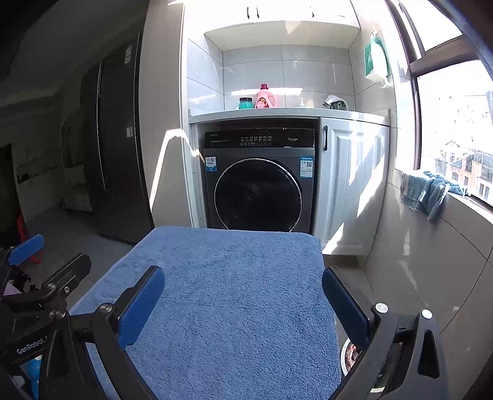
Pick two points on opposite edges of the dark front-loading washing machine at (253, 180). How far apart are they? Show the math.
True span ≈ 59.4 cm
Edge pixels: (205, 180), (314, 180)
Apparent span = 314 − 205 = 109 px
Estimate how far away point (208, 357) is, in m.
0.244
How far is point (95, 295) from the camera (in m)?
0.344
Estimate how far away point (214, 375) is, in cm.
21.1
